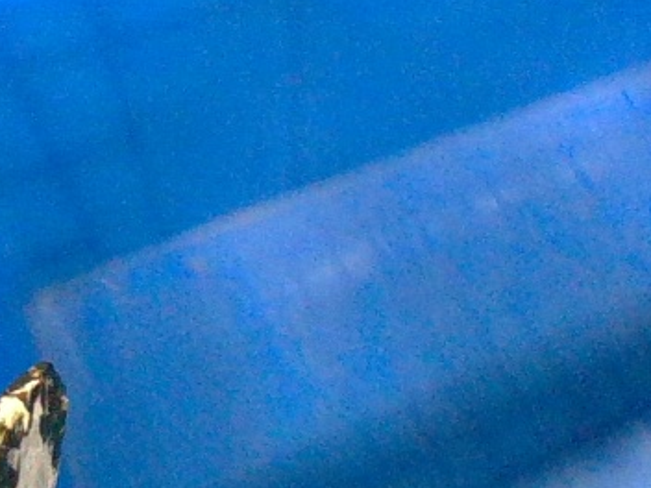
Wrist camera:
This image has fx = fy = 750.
The blue box at (104, 139) lies roughly 18.4cm from the fingertips.
